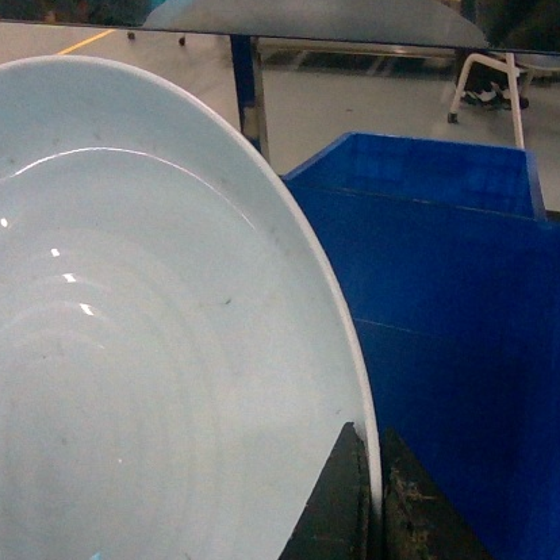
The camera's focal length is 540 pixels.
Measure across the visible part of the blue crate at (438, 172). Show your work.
Real size ~ 33.3 cm
Endpoints: (314, 156), (538, 185)
Size in the image = sqrt((538 - 314)**2 + (185 - 156)**2) = 226 px
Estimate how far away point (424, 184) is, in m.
0.989
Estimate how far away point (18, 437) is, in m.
0.136
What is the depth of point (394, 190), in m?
0.993
